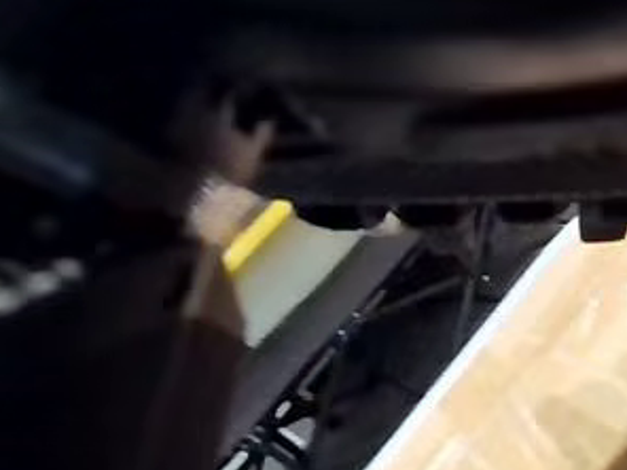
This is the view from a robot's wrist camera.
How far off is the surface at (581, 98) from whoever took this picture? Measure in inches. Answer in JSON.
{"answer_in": 2.1}
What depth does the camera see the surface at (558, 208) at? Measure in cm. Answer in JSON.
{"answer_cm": 9.8}
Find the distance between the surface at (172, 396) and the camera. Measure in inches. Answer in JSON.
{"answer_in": 2.6}
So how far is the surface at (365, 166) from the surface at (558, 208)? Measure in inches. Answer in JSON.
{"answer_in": 1.7}
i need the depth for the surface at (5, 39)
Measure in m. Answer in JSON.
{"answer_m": 0.056}
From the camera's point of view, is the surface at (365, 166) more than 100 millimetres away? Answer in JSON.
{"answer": false}
